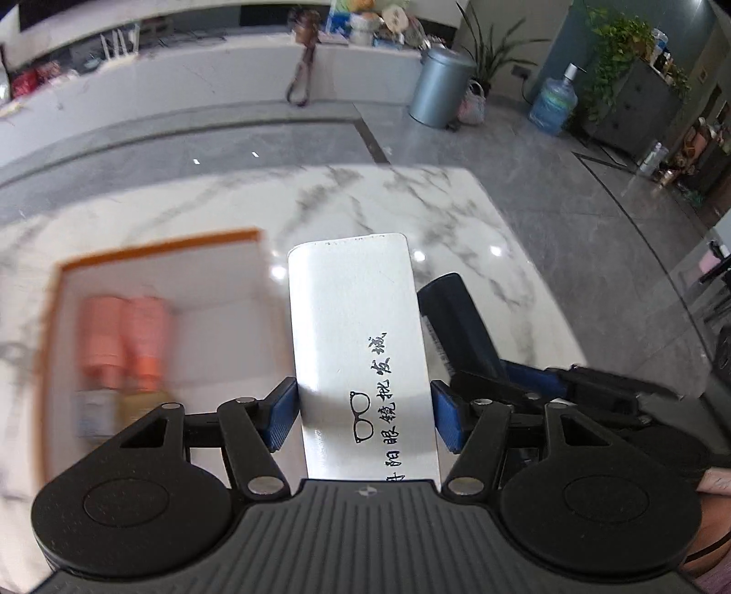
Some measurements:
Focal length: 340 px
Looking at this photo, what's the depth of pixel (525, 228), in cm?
123.6 cm, roughly.
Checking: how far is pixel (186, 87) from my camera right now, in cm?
115.0 cm, roughly.
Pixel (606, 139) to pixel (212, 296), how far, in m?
Estimated: 3.140 m.
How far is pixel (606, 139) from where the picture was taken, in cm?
Somewhere near 210.1 cm.
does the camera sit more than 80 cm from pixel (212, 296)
no
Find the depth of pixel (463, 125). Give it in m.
Pixel (463, 125) sits about 1.643 m away.
